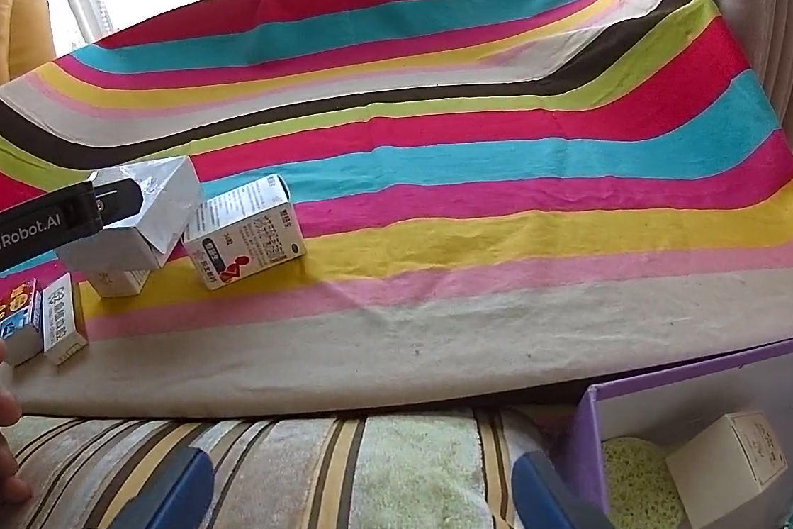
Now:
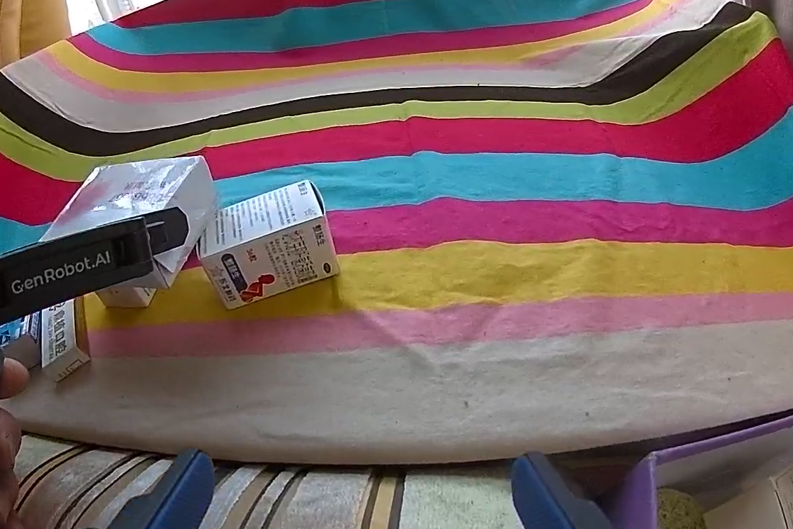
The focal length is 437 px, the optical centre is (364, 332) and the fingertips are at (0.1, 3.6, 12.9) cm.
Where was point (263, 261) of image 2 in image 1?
[239, 244]
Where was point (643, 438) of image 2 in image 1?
[585, 376]
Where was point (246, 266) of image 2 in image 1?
[224, 249]
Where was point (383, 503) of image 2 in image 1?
[345, 437]
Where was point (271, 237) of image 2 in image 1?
[244, 222]
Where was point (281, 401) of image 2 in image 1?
[256, 360]
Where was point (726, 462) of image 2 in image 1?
[685, 410]
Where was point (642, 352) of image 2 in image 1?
[582, 303]
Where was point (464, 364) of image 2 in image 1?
[415, 319]
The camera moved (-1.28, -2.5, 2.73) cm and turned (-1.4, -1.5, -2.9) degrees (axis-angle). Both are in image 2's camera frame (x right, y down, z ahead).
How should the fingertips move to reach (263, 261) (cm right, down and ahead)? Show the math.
Match in image 1: (239, 244)
Lens distortion: too large to triangulate
Depth by eye: about 21.8 cm
Right of the camera: about -5.2 cm
Down from the camera: about -3.7 cm
Offset = (right, down, depth) - fingertips = (-5.2, -3.7, 21.8) - (0.1, 3.6, 12.9) = (-5.3, -7.3, 8.9) cm
If I closed now, would that point be between the fingertips? no
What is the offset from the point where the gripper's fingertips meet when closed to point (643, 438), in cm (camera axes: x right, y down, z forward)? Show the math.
Match in image 1: (585, 376)
Lens distortion: too large to triangulate
Depth by eye: about 16.1 cm
Right of the camera: about 12.4 cm
Down from the camera: about 4.7 cm
Offset = (right, down, depth) - fingertips = (12.4, 4.7, 16.1) - (0.1, 3.6, 12.9) = (12.3, 1.1, 3.2) cm
If I closed now, would that point be between the fingertips? no
